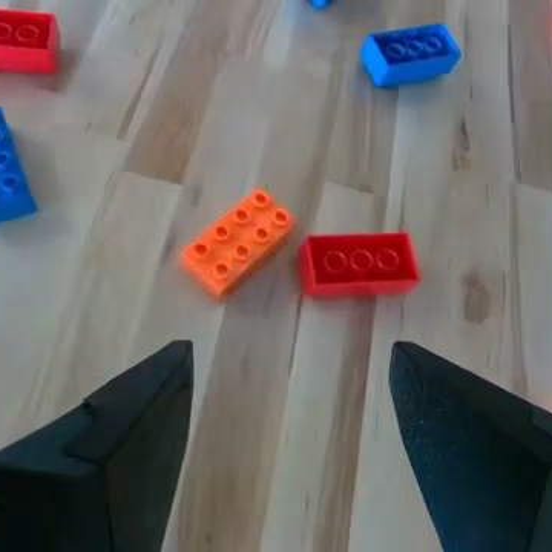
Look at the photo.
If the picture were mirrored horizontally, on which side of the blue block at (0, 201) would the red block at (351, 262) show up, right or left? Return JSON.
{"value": "left"}
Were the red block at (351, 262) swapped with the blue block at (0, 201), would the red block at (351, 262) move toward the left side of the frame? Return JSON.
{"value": "yes"}
